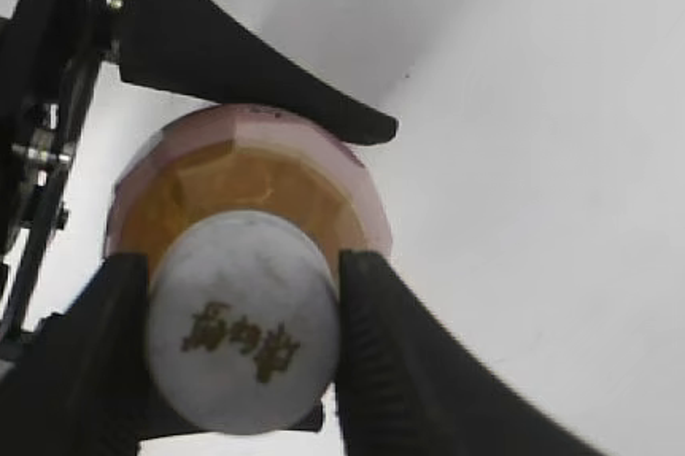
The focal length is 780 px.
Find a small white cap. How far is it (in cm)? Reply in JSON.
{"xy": [243, 337], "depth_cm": 10.8}
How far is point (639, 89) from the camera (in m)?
0.315
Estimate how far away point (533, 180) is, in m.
0.324
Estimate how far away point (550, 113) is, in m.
0.319
